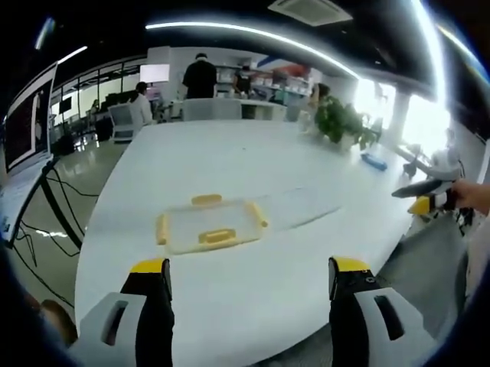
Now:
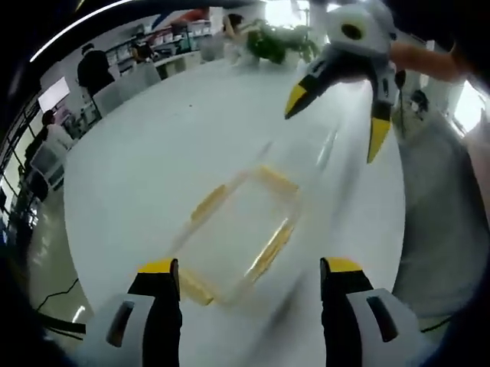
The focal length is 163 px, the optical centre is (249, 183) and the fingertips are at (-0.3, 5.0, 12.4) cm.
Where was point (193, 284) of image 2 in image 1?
[163, 233]
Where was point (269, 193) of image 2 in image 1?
[245, 217]
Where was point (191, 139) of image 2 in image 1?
[230, 168]
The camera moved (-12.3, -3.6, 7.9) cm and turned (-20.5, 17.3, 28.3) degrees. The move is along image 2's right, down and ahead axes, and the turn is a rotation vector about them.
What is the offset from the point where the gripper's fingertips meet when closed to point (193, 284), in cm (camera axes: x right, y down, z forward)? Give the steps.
Match in image 1: (163, 233)
Lens distortion: significant, but it mostly cancels in the depth
Corrected for the turn = (163, 233) rotated by (20.5, -17.3, -28.3) degrees = (127, 229)
Shift in x = 127 - 193 = -66 px
Pixels from centre = 127 - 249 = -122 px
Depth = (focal length · move right - pixels from centre · move ahead) / shift = (163 · (-12.3) - (-122) · 7.9) / (-66) = (-2004.9 - (-963.8)) / (-66) = -1041.1 / (-66) = 15.8 cm
Right of the camera ≈ -6.8 cm
Down from the camera ≈ 12.1 cm
Offset = (right, down, depth) - fingertips = (-6.8, 12.1, 15.8) - (-0.3, 5.0, 12.4) = (-6.5, 7.1, 3.4) cm
Between the fingers? no
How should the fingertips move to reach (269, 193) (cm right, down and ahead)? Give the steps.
Match in image 1: (245, 217)
Lens distortion: small
Corrected for the turn = (245, 217) rotated by (20.5, -17.3, -28.3) degrees = (199, 170)
Shift in x = 199 - 269 = -70 px
Pixels from centre = 199 - 249 = -50 px
Depth = (focal length · move right - pixels from centre · move ahead) / shift = (163 · (-12.3) - (-50) · 7.9) / (-70) = (-2004.9 - (-395)) / (-70) = -1609.9 / (-70) = 23.0 cm
Right of the camera ≈ 2.7 cm
Down from the camera ≈ 1.3 cm
Offset = (right, down, depth) - fingertips = (2.7, 1.3, 23.0) - (-0.3, 5.0, 12.4) = (3.0, -3.7, 10.6) cm
Between the fingers? no
